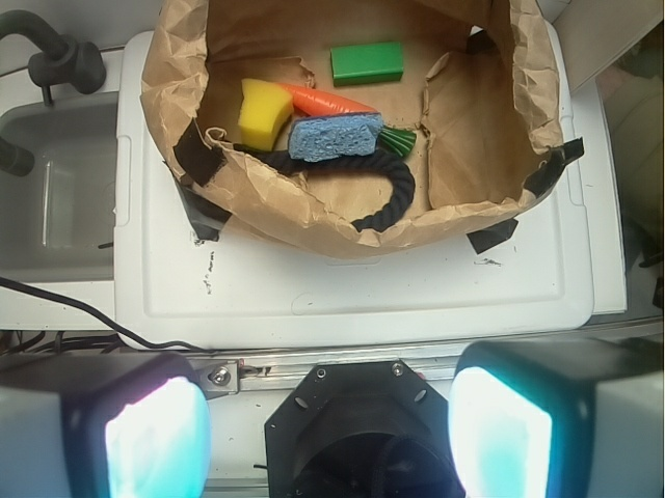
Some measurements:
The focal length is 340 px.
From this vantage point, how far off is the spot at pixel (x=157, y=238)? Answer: 29.9 cm.
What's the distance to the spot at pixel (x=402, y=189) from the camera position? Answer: 29.1 cm.
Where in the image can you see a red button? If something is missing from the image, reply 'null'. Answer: null
